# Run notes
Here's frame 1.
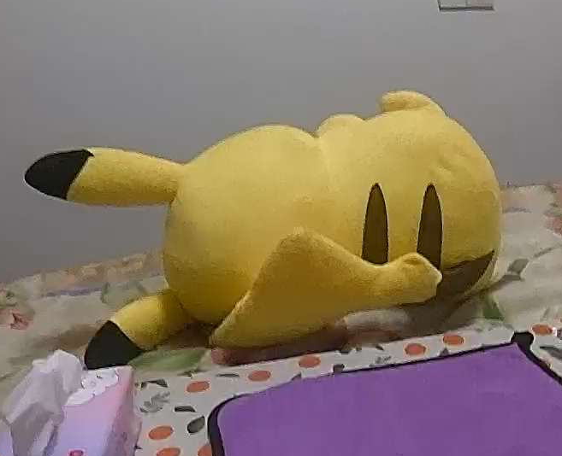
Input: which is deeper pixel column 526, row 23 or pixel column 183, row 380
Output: pixel column 526, row 23
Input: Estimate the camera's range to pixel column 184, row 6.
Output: about 1.620 metres
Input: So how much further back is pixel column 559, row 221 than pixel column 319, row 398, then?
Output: about 0.465 metres
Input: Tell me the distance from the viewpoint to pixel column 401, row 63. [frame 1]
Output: about 1.731 metres
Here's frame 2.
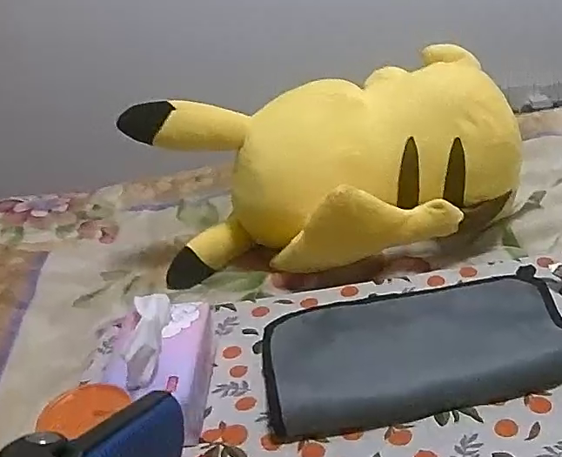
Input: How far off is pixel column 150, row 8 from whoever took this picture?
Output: about 1.736 metres
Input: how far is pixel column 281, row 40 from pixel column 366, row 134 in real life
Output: about 1.083 metres
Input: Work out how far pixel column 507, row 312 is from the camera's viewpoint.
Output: about 0.636 metres
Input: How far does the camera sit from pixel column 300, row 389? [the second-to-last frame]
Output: about 0.520 metres
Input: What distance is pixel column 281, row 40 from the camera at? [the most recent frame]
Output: about 1.796 metres
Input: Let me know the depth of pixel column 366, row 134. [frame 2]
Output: about 0.803 metres
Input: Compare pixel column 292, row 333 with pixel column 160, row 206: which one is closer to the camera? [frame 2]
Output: pixel column 292, row 333
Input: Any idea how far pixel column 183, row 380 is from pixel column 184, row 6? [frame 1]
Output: about 1.288 metres
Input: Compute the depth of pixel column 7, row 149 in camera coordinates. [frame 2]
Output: about 1.901 metres
